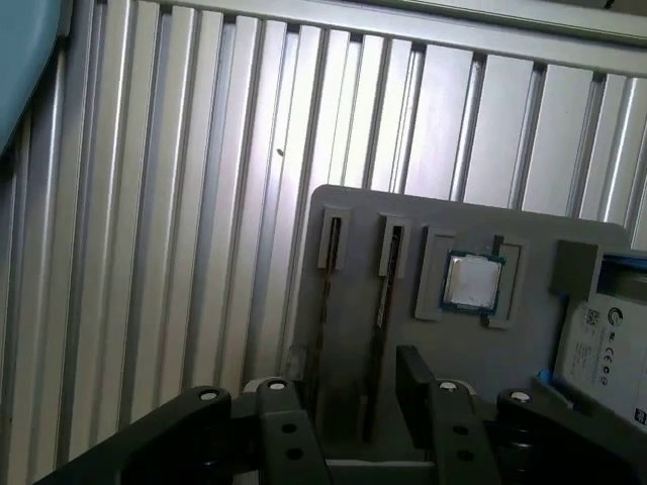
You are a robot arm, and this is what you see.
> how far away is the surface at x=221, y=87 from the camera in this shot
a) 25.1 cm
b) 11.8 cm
a
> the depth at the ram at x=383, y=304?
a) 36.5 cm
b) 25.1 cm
b
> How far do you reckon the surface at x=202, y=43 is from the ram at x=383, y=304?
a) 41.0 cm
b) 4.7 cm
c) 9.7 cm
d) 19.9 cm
d
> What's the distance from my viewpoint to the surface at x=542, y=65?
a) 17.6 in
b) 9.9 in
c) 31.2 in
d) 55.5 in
b
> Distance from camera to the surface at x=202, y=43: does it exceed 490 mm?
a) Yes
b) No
b
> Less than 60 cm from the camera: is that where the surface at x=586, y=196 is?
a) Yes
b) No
a
